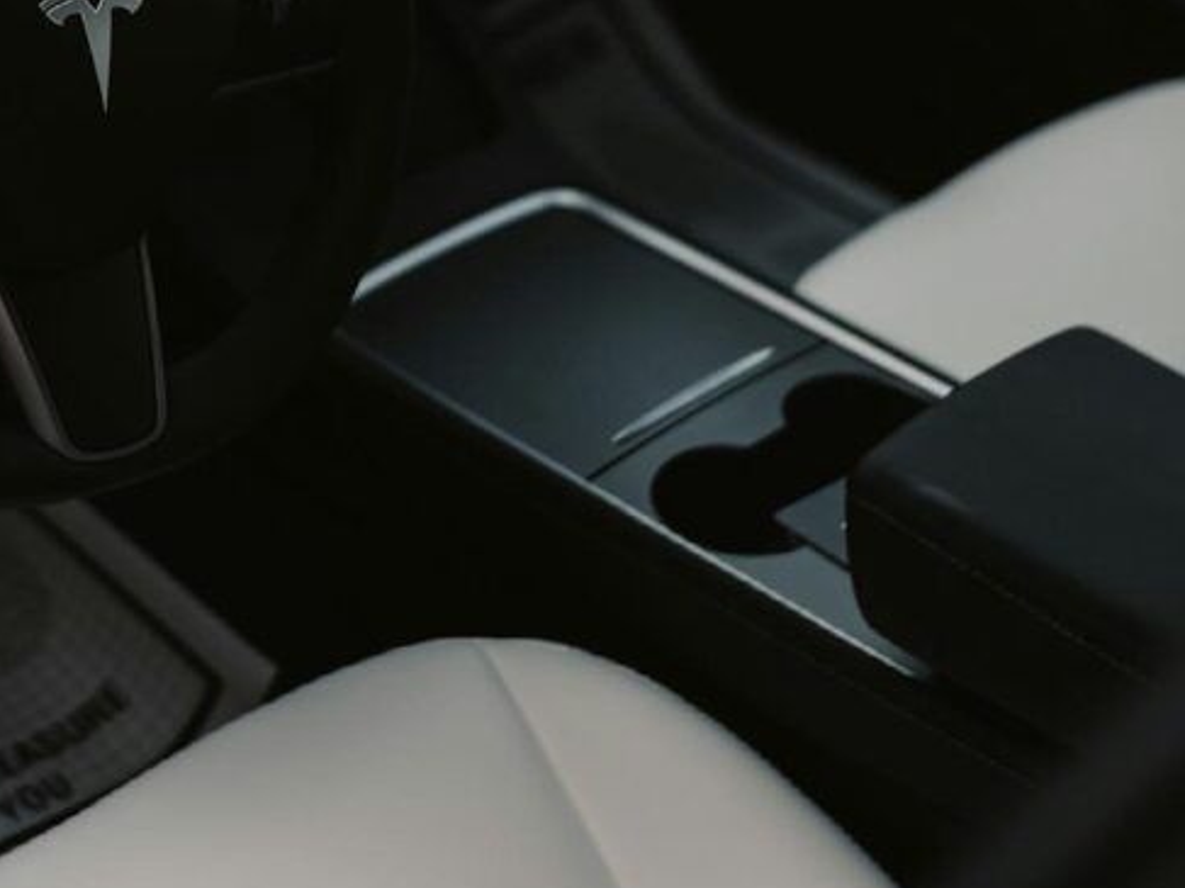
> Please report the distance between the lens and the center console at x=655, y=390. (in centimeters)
197.9 cm
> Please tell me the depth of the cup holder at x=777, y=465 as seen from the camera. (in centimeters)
193.7 cm
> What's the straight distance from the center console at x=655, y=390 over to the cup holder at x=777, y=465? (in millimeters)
76 mm
